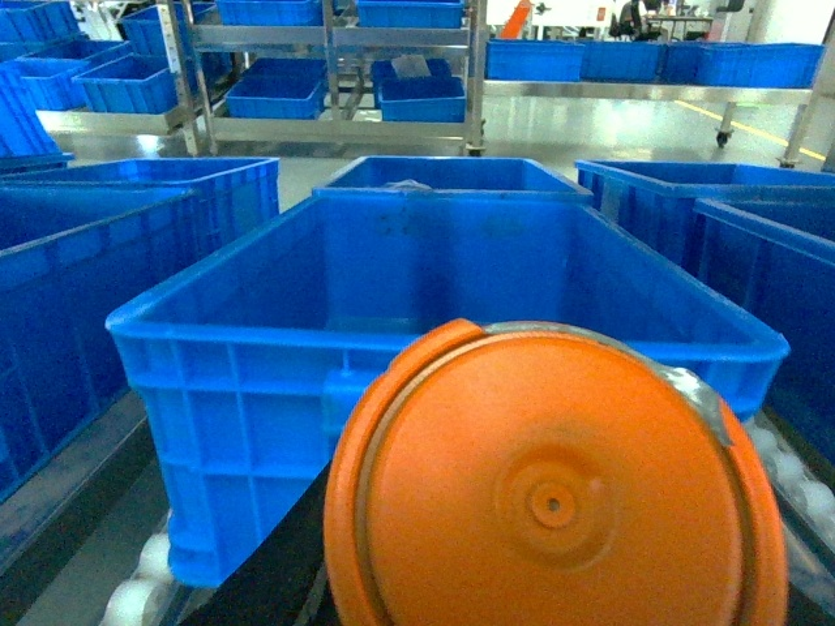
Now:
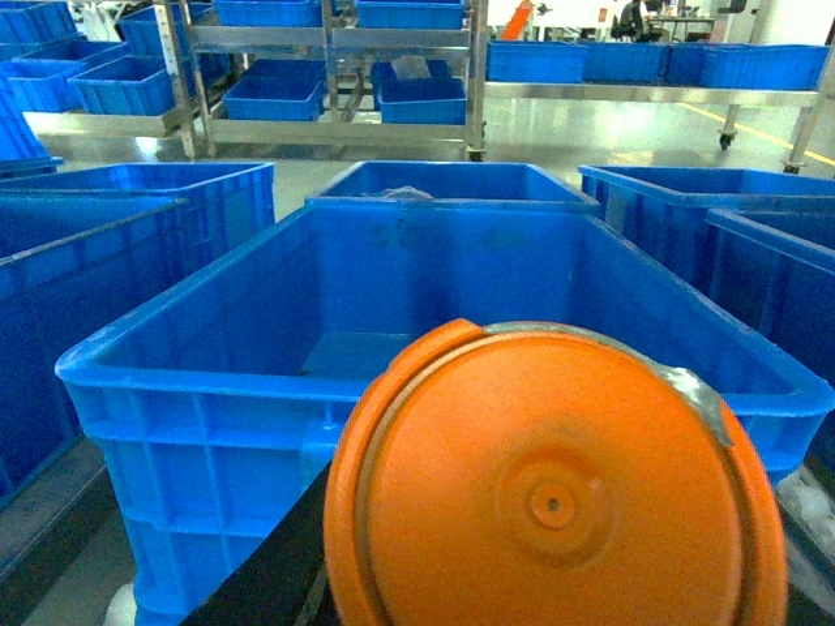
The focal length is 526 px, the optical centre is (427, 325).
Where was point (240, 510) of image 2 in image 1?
[266, 453]
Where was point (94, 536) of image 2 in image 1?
[123, 495]
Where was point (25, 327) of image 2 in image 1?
[57, 304]
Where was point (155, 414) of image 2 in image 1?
[192, 364]
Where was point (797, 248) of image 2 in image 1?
[777, 232]
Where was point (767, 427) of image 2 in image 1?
[730, 374]
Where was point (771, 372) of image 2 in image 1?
[737, 329]
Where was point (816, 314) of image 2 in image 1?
[793, 293]
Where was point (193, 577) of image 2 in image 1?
[222, 516]
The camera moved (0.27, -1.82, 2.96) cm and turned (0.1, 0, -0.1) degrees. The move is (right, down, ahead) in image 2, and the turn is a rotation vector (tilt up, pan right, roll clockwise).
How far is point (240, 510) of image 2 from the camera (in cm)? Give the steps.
Match in image 1: (266, 453)
Lens distortion: small
With the camera's turn undone = (266, 453) rotated by (-0.1, 0, 0.1) degrees = (266, 454)
Shift in y = 454 - 510 = -56 px
Pixels from centre = 454 - 325 = 129 px
Depth = (focal length * move down - pixels from centre * move ahead) / shift = (526 * (-1.82) - 129 * 2.96) / (-56) = (-957.32 - 381.84) / (-56) = -1339.16 / (-56) = 23.9 cm
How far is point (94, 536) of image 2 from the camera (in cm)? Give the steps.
Match in image 1: (123, 495)
Lens distortion: small
With the camera's turn undone = (123, 495) rotated by (-0.1, 0, 0.1) degrees = (123, 495)
Shift in y = 495 - 536 = -41 px
Pixels from centre = 495 - 325 = 170 px
Depth = (focal length * move down - pixels from centre * move ahead) / shift = (526 * (-1.82) - 170 * 2.96) / (-41) = (-957.32 - 503.2) / (-41) = -1460.52 / (-41) = 35.6 cm
